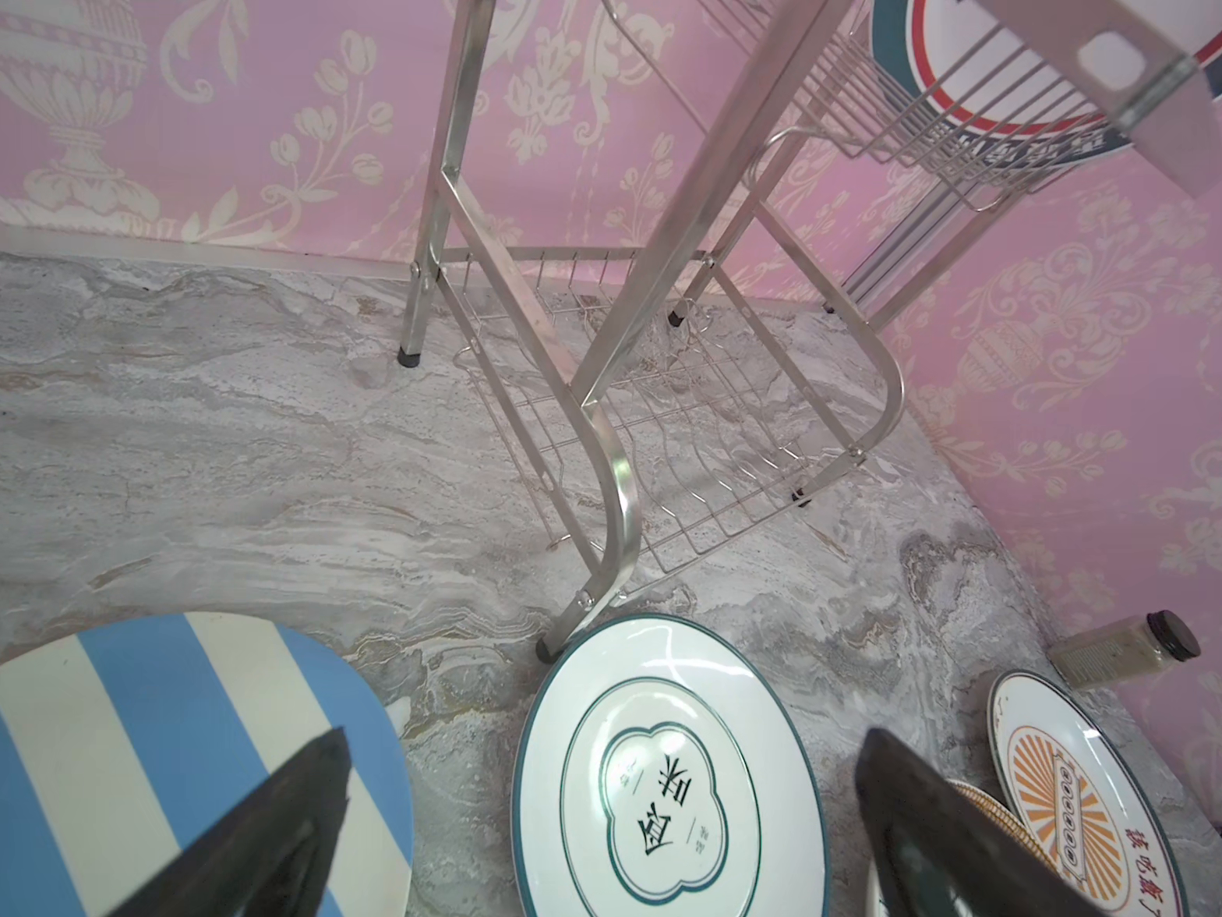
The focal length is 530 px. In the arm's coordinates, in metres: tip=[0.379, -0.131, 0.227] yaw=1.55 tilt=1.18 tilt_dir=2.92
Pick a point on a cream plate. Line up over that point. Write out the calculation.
Cream plate: at (667, 807)
Going straight down, the gripper lands at: (403, 854)
Offset right in the image ≈ 0.147 m
Offset up in the image ≈ 0.023 m
Image right, in the arm's axes = (cos(yaw), sin(yaw)) = (cos(1.55), sin(1.55)) = (0.021, 1.000)
Image up, in the arm's axes = (-sin(yaw), cos(yaw)) = (-1.000, 0.021)
Move = offset right × image right + offset up × image up = 0.147 × (0.021, 1.000) + 0.023 × (-1.000, 0.021) = (-0.020, 0.147) m
Target = tip + move = (0.379, -0.131) + (-0.020, 0.147) = (0.359, 0.016) m
Distance to move = √((-0.020)² + 0.147²) = 0.148 m
Already lined up (within 0.02 m)? 0.148 ≥ 0.02, so no
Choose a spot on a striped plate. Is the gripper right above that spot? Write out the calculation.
Striped plate: at (49, 784)
Going straight down, the gripper lands at: (403, 854)
Offset right in the image ≈ -0.140 m
Offset up in the image ≈ 0.019 m
Image right, in the arm's axes = (cos(yaw), sin(yaw)) = (cos(1.55), sin(1.55)) = (0.021, 1.000)
Image up, in the arm's axes = (-sin(yaw), cos(yaw)) = (-1.000, 0.021)
Move = offset right × image right + offset up × image up = -0.140 × (0.021, 1.000) + 0.019 × (-1.000, 0.021) = (-0.022, -0.140) m
Target = tip + move = (0.379, -0.131) + (-0.022, -0.140) = (0.357, -0.271) m
Distance to move = √((-0.022)² + (-0.140)²) = 0.142 m
Lined up (within 0.02 m)? 0.142 ≥ 0.02, so no
